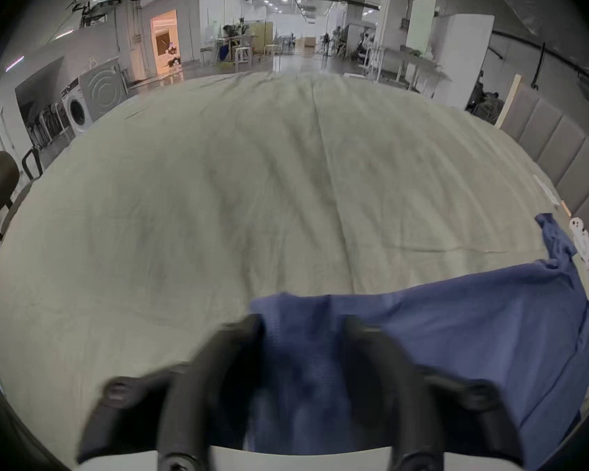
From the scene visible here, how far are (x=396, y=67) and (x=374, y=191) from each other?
5232 millimetres

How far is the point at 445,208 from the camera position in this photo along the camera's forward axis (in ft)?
0.518

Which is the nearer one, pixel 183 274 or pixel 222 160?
pixel 183 274

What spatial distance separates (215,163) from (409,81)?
4505 mm

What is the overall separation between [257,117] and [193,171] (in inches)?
5.38

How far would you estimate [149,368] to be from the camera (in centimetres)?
8.1

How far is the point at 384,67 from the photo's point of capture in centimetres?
325.6

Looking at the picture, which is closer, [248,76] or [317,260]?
[317,260]

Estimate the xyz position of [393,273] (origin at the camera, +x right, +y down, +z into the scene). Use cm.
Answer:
(6.5, 2.5, 11.9)

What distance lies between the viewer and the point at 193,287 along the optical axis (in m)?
0.110

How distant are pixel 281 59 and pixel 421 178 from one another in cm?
539.4

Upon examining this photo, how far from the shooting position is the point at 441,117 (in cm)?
36.2

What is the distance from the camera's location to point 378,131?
24.1cm

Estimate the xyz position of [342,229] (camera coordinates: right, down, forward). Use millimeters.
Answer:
(34, -4, 137)

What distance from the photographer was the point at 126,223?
135mm

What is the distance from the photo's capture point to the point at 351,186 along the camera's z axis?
16.5 centimetres

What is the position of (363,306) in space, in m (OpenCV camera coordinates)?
(0.040, 0.042, 0.107)

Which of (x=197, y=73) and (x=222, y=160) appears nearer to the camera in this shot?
(x=222, y=160)

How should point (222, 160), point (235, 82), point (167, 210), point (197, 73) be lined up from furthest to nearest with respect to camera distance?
1. point (197, 73)
2. point (235, 82)
3. point (222, 160)
4. point (167, 210)

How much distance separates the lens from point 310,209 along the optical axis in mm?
148

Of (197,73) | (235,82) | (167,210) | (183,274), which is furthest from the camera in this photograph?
(197,73)

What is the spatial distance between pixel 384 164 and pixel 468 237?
0.379ft

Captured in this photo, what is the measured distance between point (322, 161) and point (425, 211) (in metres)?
0.109
